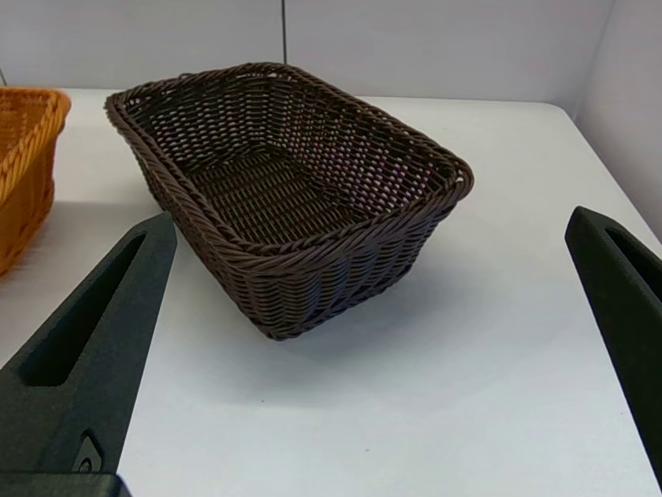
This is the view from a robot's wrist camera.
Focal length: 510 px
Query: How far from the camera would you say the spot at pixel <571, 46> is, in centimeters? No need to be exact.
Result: I'd estimate 65cm.
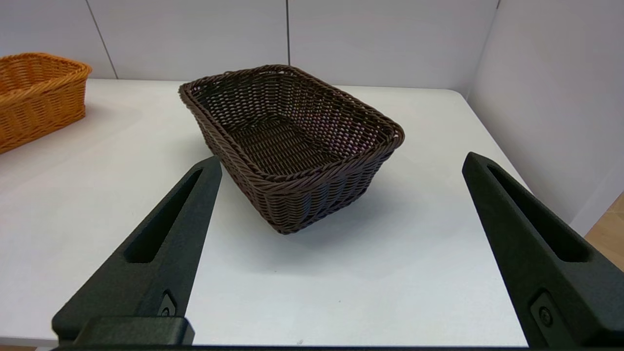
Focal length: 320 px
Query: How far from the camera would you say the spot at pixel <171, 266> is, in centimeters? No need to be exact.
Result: I'd estimate 8cm.
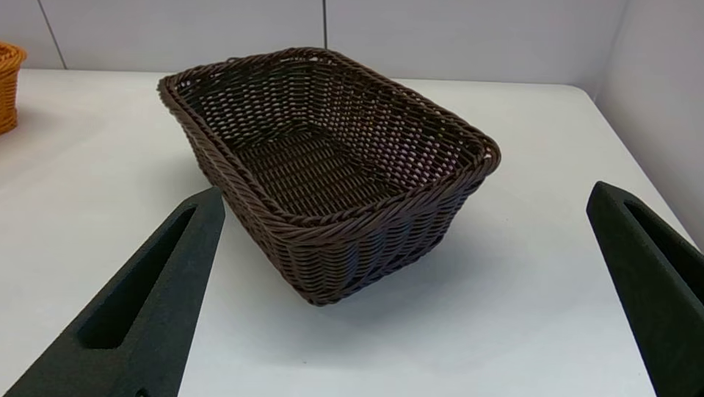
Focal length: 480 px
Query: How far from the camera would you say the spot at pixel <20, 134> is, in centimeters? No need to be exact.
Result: I'd estimate 57cm.
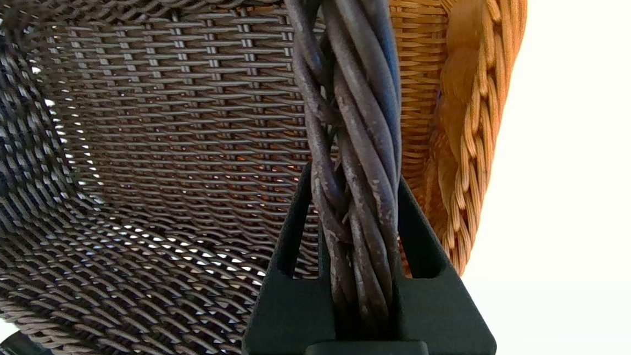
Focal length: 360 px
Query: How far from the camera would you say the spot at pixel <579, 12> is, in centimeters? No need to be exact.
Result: I'd estimate 25cm.
